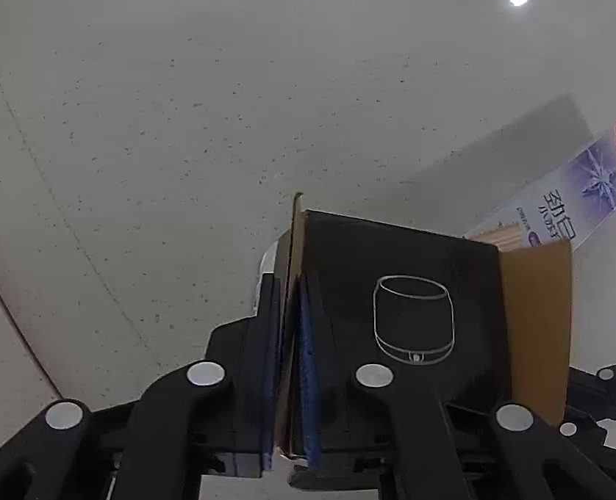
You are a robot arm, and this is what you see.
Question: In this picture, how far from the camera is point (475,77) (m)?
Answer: ~0.275 m

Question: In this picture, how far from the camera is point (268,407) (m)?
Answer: ~0.079 m

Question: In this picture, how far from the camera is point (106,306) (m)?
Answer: ~0.190 m

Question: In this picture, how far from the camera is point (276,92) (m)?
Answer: ~0.230 m

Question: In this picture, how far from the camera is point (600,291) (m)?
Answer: ~0.278 m

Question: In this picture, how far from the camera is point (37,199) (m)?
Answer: ~0.187 m

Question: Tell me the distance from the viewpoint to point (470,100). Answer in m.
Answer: ~0.269 m

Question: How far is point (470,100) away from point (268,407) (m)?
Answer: ~0.253 m

